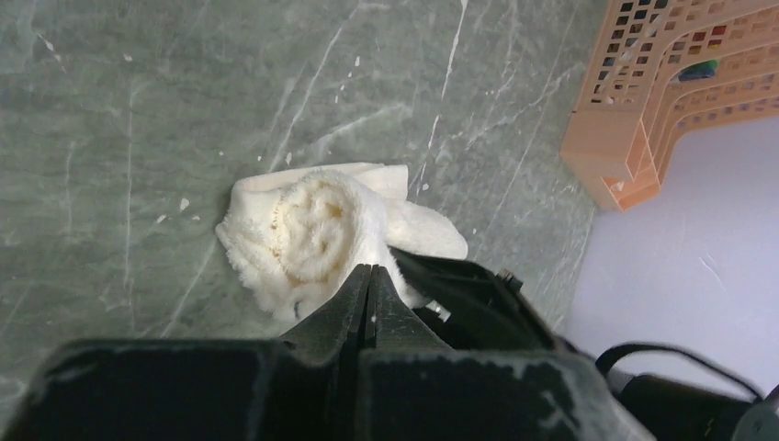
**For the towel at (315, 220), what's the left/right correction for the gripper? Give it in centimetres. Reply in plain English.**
The lateral shift required before the jaws line up with the towel at (315, 220) is 3.3cm to the left.

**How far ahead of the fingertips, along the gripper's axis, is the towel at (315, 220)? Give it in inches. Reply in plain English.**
The gripper's remaining advance to be level with the towel at (315, 220) is 2.1in.

